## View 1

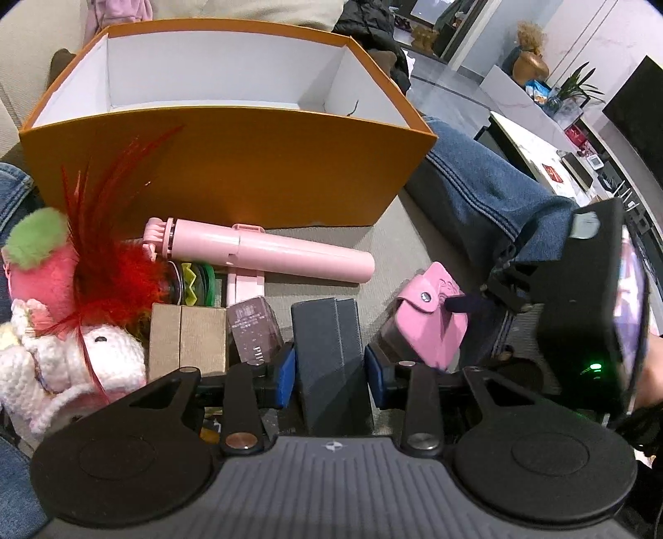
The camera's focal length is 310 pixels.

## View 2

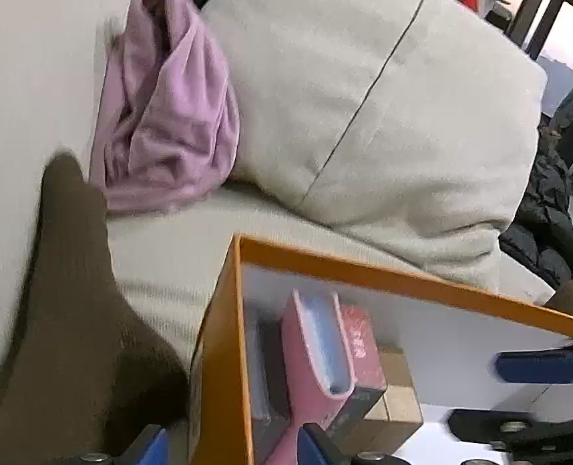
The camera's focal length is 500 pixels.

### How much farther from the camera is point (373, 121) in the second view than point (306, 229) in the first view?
187 mm

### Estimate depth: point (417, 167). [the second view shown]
approx. 452 mm

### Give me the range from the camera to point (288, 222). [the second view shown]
approx. 444 mm

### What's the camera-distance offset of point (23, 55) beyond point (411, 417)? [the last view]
approx. 46 mm

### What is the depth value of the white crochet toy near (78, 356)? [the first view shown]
approx. 110 mm

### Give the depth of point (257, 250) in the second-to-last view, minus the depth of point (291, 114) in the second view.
-233 mm

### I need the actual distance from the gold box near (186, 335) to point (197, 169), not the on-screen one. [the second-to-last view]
approx. 94 mm

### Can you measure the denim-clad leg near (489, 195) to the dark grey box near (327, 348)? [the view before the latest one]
approx. 224 mm

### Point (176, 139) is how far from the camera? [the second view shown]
approx. 385 mm

